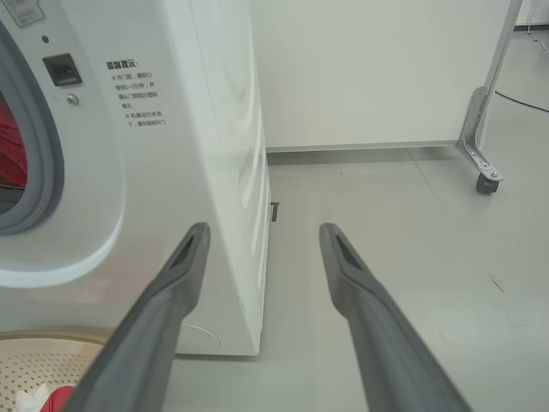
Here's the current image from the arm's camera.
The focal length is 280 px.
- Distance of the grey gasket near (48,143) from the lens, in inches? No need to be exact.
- 9 in.
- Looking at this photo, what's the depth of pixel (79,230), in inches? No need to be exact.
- Estimated at 12 in.
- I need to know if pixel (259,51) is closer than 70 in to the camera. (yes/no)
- yes
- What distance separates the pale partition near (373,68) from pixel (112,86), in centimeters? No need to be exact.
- About 80 cm apart.
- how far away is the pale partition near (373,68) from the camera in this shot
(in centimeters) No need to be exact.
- About 83 cm from the camera.
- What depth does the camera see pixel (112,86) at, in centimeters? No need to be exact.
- Roughly 19 cm.
